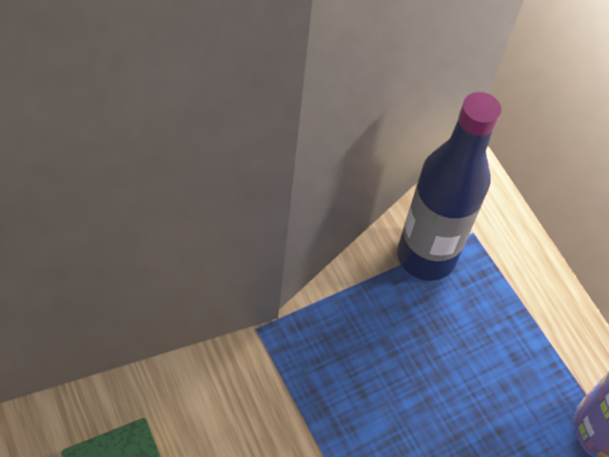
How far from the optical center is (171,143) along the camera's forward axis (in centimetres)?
57.6

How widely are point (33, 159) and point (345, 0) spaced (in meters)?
0.209

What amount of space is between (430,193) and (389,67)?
14.2 cm

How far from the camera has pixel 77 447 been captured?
76.1 centimetres

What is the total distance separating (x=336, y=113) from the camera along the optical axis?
26.13 inches

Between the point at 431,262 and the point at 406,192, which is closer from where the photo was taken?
the point at 431,262

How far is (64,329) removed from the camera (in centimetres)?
73.0

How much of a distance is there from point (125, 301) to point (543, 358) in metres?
0.394

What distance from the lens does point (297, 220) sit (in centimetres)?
74.6

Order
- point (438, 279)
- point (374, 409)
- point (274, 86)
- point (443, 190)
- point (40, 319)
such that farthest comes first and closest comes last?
point (438, 279) > point (374, 409) > point (443, 190) > point (40, 319) > point (274, 86)

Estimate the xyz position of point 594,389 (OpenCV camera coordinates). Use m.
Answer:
(0.249, 0.139, 0.793)

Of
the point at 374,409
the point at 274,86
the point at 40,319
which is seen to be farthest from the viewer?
the point at 374,409

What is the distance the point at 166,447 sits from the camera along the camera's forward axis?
79.4 cm

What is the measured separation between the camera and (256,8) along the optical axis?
1.645 ft

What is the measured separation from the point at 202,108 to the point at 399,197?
41.5 cm

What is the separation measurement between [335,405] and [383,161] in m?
0.221

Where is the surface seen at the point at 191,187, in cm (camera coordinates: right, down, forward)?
(-7.6, -2.8, 62.5)

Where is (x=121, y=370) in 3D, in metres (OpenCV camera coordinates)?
(-0.164, 0.127, 0.827)

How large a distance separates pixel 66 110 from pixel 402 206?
0.486 meters

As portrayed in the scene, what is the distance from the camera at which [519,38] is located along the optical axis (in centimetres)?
142.5

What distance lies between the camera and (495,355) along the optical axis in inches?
33.85

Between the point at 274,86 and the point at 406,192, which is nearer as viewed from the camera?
the point at 274,86
